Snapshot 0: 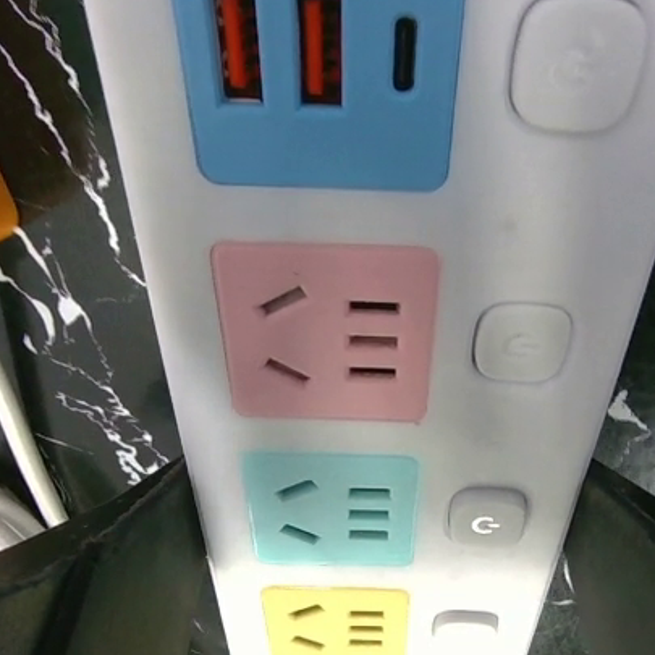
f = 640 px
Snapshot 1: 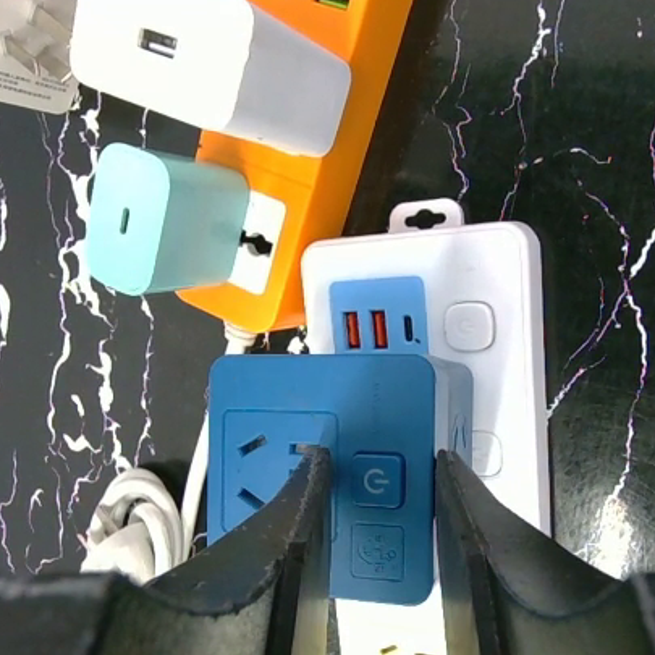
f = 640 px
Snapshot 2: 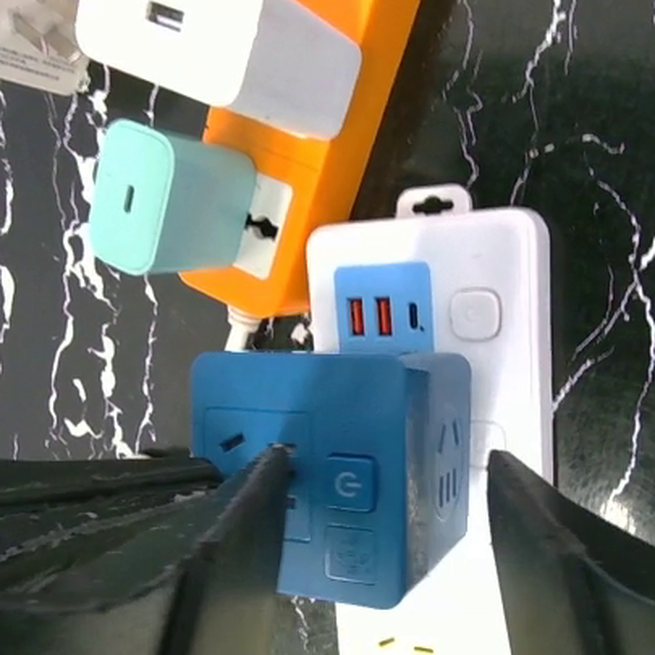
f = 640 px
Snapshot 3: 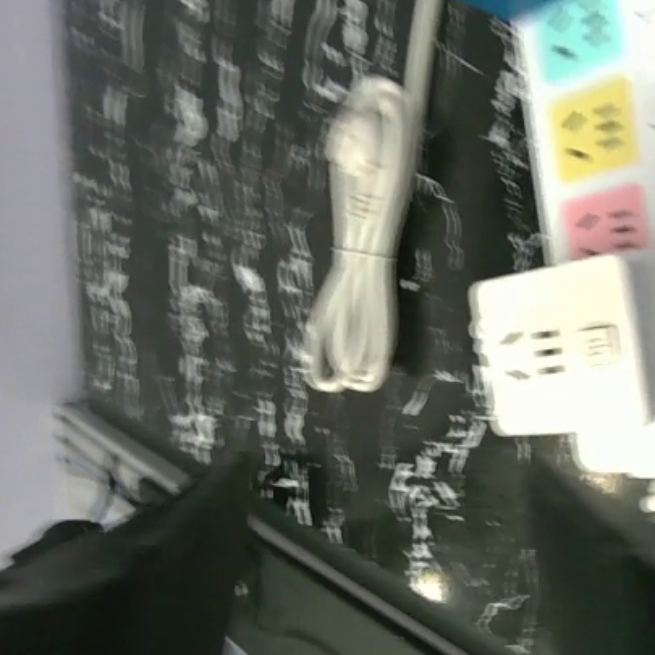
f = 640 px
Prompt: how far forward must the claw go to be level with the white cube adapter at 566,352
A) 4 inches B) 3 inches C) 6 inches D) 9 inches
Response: B

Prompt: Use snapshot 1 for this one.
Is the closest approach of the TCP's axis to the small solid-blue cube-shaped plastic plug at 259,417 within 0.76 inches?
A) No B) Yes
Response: A

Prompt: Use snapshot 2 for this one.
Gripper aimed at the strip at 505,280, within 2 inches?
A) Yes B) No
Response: A

